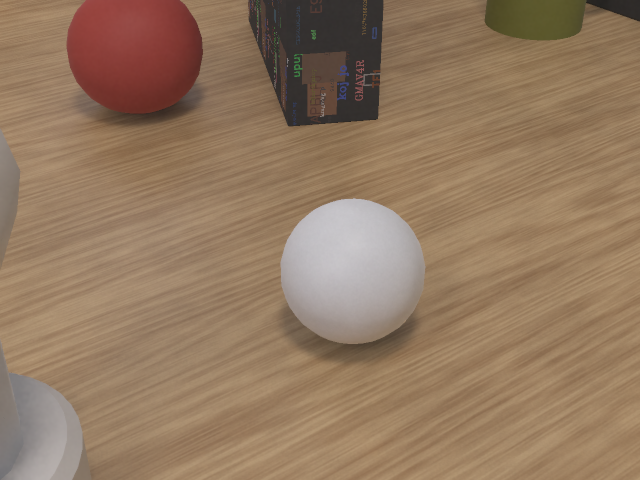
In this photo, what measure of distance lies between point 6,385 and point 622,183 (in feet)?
1.107

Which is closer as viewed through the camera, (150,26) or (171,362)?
(171,362)

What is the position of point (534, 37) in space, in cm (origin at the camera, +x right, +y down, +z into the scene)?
(15.5, -14.6, 64.2)

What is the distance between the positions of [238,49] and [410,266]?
0.339 m

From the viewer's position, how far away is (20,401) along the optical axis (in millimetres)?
277

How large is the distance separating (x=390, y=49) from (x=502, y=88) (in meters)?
0.095

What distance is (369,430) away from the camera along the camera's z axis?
0.316 meters

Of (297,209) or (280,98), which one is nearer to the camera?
(297,209)

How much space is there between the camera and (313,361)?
1.138ft

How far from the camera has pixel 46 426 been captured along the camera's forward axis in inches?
10.57

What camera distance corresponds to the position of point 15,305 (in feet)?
1.232

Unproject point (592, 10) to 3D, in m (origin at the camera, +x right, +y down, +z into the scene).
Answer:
(0.214, -0.181, 0.698)

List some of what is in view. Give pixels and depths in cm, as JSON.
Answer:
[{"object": "ball", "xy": [352, 271], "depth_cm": 32.1}]

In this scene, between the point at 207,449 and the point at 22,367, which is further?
the point at 22,367

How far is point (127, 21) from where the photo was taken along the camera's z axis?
0.486 metres

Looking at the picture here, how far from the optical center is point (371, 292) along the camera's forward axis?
32.2 centimetres

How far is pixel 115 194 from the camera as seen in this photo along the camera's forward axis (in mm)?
454

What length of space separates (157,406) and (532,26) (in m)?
0.434
